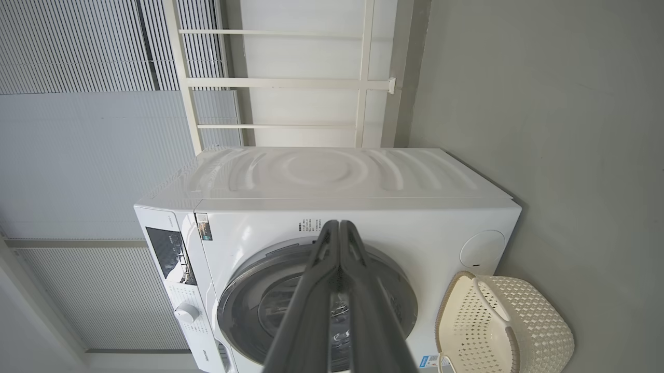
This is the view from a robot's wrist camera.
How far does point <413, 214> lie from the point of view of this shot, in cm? Roughly 46 centimeters.
